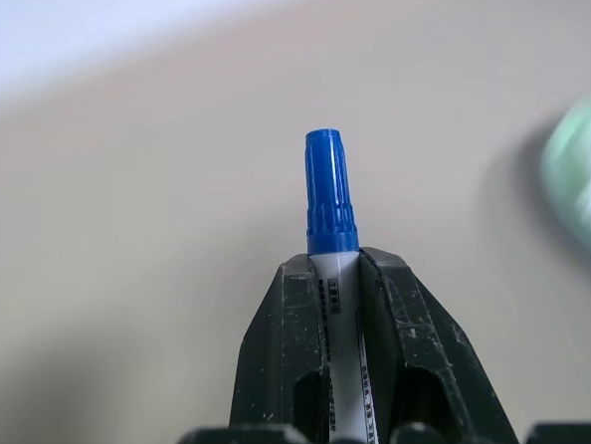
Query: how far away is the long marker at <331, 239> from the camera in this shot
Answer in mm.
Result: 99mm
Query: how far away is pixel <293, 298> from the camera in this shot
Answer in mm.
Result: 75mm
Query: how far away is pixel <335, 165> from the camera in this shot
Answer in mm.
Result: 104mm
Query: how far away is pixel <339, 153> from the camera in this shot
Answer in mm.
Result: 106mm
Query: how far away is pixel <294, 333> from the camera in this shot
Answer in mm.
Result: 66mm
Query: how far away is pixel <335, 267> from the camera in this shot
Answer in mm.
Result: 97mm
